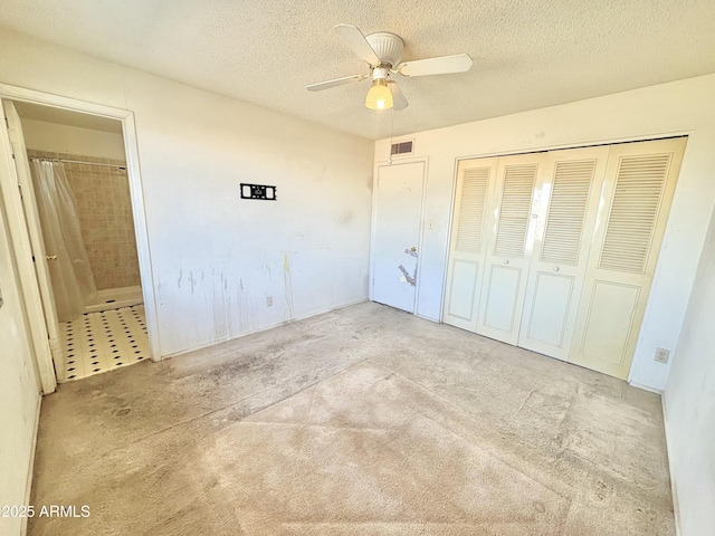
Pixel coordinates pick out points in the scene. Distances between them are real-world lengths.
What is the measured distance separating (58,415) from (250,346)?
136 cm

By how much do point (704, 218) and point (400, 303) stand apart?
114 inches

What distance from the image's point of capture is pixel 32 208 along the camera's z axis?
2037 mm

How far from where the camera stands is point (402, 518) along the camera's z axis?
1.30 metres

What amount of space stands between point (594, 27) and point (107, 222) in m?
5.25

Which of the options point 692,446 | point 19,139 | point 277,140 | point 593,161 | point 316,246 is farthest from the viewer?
point 316,246

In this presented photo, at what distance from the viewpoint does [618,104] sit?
7.47ft

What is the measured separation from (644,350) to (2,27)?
4.93 meters

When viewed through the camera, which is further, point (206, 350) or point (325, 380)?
point (206, 350)

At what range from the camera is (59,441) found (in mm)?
1657

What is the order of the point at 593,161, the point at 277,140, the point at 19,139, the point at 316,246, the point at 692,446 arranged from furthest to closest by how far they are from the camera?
1. the point at 316,246
2. the point at 277,140
3. the point at 593,161
4. the point at 19,139
5. the point at 692,446

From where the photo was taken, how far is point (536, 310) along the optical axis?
2902 millimetres

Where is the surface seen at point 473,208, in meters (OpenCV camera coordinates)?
(1.31, -0.68, 3.25)

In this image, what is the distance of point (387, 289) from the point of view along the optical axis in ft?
13.9

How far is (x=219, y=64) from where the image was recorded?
2035 millimetres

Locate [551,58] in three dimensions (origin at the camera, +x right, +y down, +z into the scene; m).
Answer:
(1.22, -1.32, 1.81)

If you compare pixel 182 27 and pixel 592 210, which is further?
pixel 592 210

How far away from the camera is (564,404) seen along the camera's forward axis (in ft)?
7.01

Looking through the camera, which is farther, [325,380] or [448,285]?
[448,285]

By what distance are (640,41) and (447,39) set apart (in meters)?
1.06

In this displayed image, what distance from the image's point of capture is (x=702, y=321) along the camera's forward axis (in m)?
1.72

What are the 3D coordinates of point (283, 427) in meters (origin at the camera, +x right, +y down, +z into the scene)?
(-0.47, 1.02, 1.83)

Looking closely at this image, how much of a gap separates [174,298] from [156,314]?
0.19 meters
